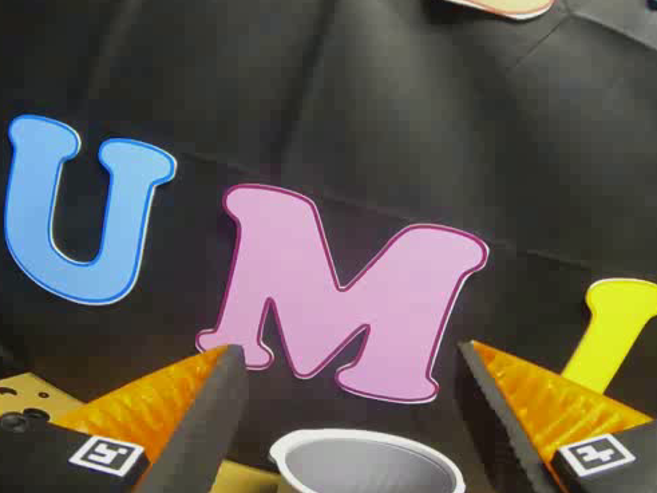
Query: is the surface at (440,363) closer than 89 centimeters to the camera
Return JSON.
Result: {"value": true}
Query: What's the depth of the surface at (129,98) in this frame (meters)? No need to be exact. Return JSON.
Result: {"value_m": 0.55}
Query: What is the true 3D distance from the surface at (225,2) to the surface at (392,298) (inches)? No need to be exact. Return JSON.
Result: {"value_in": 21}
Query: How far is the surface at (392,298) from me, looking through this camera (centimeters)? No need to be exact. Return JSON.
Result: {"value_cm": 54}
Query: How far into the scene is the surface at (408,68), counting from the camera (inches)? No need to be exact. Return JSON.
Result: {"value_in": 20}
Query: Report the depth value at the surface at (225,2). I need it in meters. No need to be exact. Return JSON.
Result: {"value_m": 0.52}
